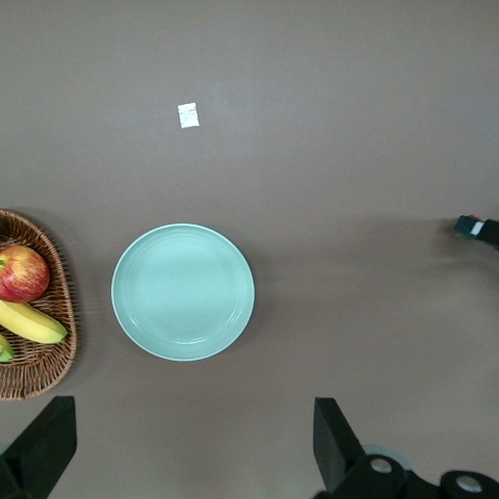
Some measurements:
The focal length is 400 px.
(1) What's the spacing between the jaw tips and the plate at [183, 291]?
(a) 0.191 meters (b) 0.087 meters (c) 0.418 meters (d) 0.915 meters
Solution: c
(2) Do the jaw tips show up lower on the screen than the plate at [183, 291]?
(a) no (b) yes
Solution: b
